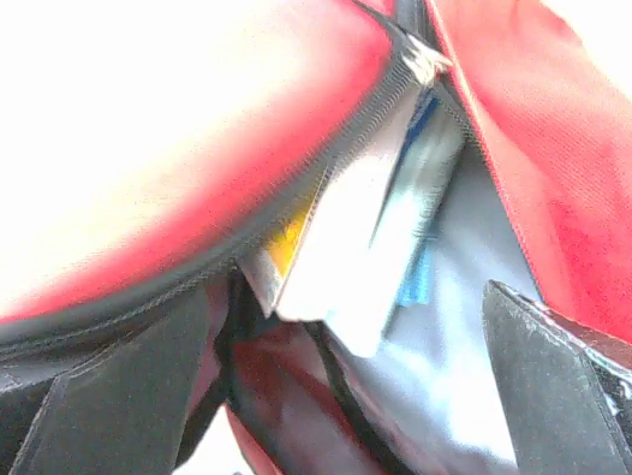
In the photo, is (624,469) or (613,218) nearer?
(624,469)

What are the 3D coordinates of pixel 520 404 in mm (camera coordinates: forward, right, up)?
(112, 50, -41)

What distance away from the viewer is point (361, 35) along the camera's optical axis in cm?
15.8

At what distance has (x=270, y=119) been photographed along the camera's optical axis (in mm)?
142

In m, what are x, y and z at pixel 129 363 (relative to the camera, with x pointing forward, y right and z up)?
(0.098, -0.038, -0.026)

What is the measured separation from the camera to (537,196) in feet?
0.497

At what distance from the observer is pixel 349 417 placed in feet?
1.068

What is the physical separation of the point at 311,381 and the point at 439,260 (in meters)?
0.133

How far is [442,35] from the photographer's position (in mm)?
163

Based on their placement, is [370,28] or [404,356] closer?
[370,28]

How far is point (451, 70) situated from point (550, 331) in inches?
3.84

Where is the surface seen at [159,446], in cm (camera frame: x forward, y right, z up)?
(11.3, -3.7, -4.9)

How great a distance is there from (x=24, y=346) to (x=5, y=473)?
37 mm

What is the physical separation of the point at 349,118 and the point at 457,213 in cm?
16.0

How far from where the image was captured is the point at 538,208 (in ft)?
0.488

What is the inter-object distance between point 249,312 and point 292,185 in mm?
247

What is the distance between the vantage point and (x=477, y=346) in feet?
0.888

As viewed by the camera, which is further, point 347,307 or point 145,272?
point 347,307

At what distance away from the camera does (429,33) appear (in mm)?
162

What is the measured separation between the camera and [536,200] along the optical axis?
150mm

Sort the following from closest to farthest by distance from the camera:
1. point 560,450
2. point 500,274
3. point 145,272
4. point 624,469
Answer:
point 624,469 < point 560,450 < point 145,272 < point 500,274

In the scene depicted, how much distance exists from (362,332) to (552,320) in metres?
0.207

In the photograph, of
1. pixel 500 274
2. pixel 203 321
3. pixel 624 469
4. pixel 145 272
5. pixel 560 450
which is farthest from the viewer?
pixel 500 274
